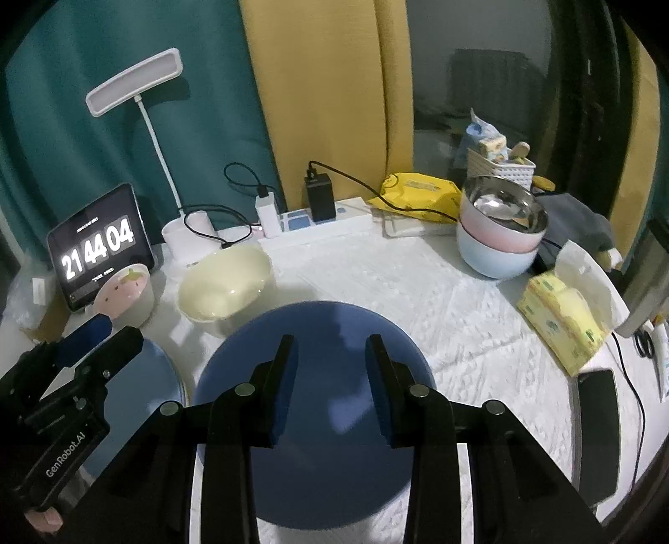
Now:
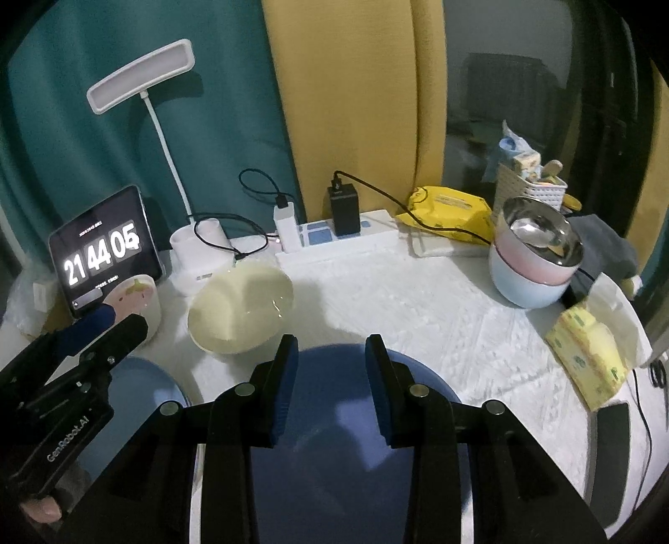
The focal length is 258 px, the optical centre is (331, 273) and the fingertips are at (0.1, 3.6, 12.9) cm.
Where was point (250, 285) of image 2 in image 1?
[234, 266]
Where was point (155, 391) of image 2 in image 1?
[149, 367]
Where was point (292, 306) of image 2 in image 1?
[272, 285]
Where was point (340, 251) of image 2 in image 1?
[317, 235]
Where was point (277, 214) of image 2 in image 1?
[259, 203]
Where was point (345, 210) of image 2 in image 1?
[321, 197]
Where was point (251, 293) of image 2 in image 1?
[235, 276]
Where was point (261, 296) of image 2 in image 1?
[244, 278]
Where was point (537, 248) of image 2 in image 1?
[500, 220]
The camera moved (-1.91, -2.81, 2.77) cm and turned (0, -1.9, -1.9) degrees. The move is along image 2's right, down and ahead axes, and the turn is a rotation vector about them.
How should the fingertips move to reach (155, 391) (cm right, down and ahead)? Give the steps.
Match in image 1: (149, 367)
Lens distortion: too large to triangulate
Depth by eye ≈ 22.0 cm
Right of the camera ≈ -19.9 cm
Down from the camera ≈ 13.4 cm
Offset = (right, down, depth) − fingertips = (-19.9, 13.4, 22.0) − (0.1, 3.6, 12.9) = (-20.0, 9.8, 9.1) cm
Would the fingertips close on that exact spot? no
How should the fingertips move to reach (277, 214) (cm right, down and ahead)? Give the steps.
Match in image 1: (259, 203)
Lens distortion: too large to triangulate
Depth by eye ≈ 33.6 cm
Right of the camera ≈ -7.2 cm
Down from the camera ≈ -7.9 cm
Offset = (right, down, depth) − fingertips = (-7.2, -7.9, 33.6) − (0.1, 3.6, 12.9) = (-7.3, -11.5, 20.7) cm
Would the fingertips close on that exact spot? no
